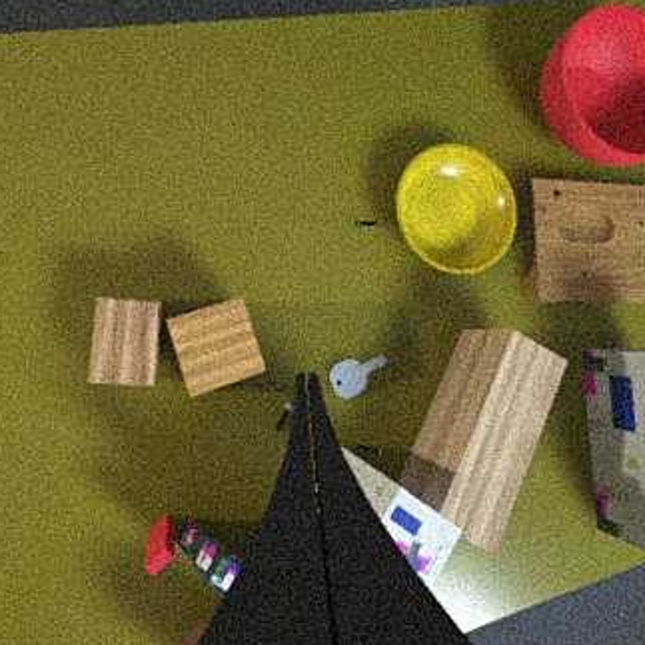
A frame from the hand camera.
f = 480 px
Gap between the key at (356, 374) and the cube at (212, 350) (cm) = 5.8
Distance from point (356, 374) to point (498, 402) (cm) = 10.0
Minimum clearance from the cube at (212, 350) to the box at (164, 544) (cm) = 8.7
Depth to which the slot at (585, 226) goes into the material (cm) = 0.7
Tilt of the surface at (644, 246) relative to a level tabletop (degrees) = 0
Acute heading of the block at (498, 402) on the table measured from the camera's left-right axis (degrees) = 63
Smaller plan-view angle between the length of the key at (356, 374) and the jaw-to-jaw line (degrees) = 25
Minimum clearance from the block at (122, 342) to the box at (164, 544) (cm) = 9.3
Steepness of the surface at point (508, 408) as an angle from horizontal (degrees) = 0
